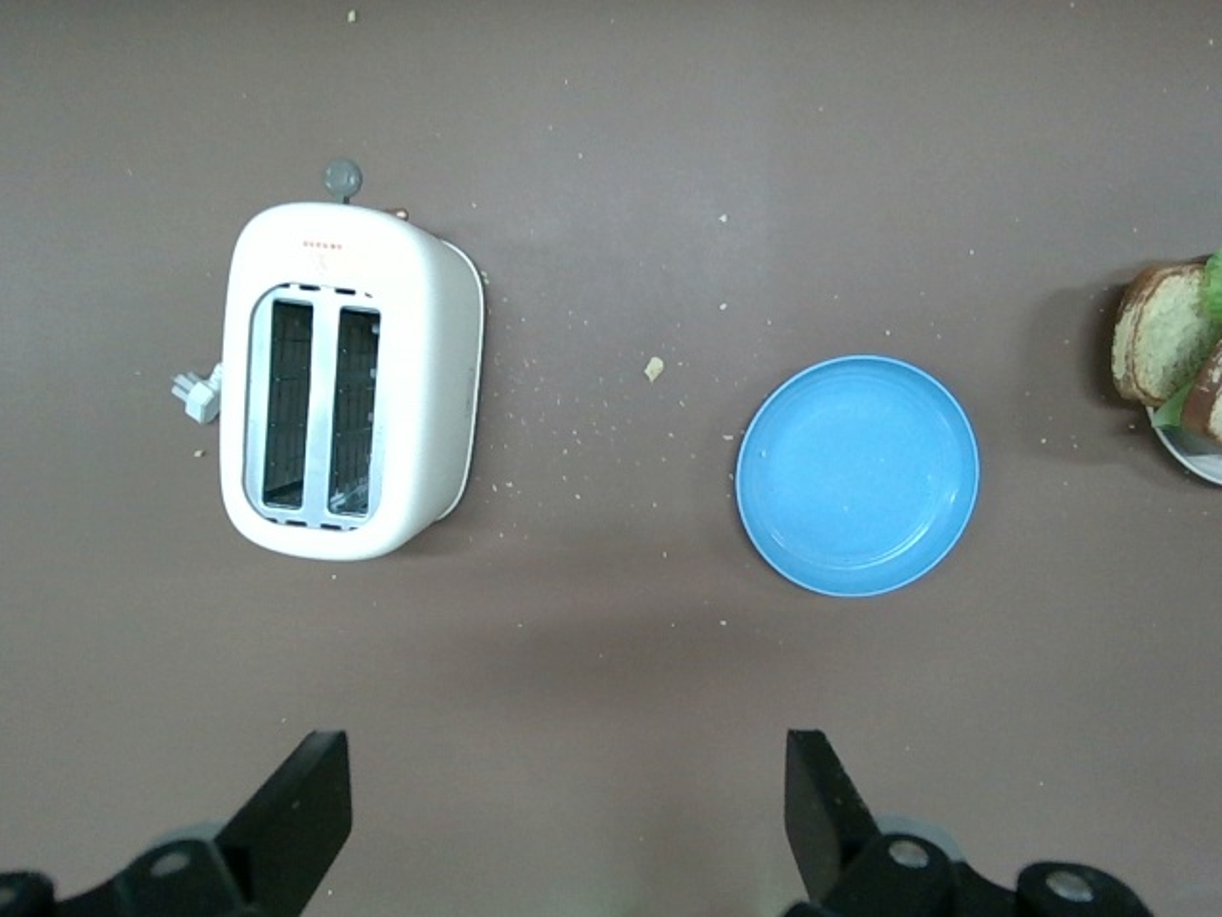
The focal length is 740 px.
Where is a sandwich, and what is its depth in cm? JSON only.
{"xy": [1161, 337], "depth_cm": 54.6}
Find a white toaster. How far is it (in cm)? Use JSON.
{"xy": [350, 407], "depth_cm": 47.9}
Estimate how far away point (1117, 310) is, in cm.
60.0
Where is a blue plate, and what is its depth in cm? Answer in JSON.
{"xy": [860, 476], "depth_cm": 61.5}
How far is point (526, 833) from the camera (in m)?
0.669
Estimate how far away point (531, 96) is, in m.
0.578
